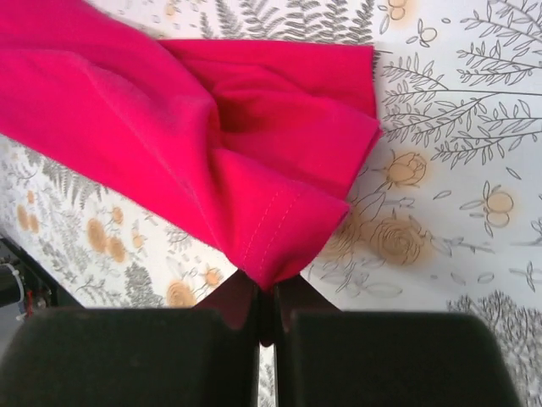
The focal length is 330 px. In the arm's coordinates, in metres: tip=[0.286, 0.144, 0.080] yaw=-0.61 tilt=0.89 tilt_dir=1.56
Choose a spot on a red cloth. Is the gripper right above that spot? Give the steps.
Red cloth: pixel (241, 140)
Going straight down, the gripper lands at: (331, 223)
Offset right in the picture ~ -0.048 m
Offset up in the picture ~ 0.049 m
Picture right, in the arm's axes = (cos(yaw), sin(yaw)) = (cos(-0.61), sin(-0.61)) = (0.820, -0.573)
Picture up, in the arm's axes = (-sin(yaw), cos(yaw)) = (0.573, 0.820)
Move = offset right * picture right + offset up * picture up = -0.048 * (0.820, -0.573) + 0.049 * (0.573, 0.820) = (-0.011, 0.068) m
New position = tip + move = (0.286, 0.144) + (-0.011, 0.068) = (0.275, 0.212) m
Length of the move = sqrt((-0.011)**2 + 0.068**2) = 0.069 m
Lined up (within 0.02 m)? 0.069 >= 0.02, so no
